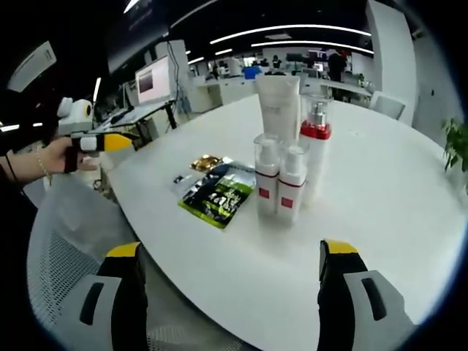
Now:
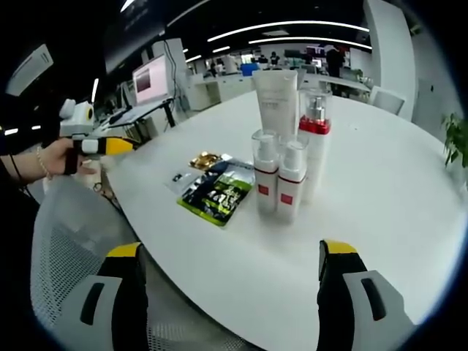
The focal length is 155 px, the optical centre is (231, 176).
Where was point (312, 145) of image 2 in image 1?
[313, 150]
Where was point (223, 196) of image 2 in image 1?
[223, 198]
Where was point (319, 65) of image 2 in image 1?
[320, 69]
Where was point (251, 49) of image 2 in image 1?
[254, 52]
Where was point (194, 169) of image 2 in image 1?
[195, 171]
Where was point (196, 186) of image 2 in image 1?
[197, 188]
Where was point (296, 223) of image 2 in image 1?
[296, 226]
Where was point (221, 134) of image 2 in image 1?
[222, 137]
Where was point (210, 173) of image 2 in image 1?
[211, 176]
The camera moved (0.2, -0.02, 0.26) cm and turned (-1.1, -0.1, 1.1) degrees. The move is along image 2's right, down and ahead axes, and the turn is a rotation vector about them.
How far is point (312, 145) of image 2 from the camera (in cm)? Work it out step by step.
Match in image 1: (313, 150)
Lens distortion: too large to triangulate
Depth by eye ≈ 16.5 cm
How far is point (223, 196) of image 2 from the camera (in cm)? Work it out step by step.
Match in image 1: (223, 198)
Lens distortion: small
Corrected for the turn = (223, 198) rotated by (1.1, 0.1, -1.1) degrees = (224, 195)
Parallax in x = 224 - 223 = 1 px, too small to triangulate
Depth by eye ≈ 26.8 cm
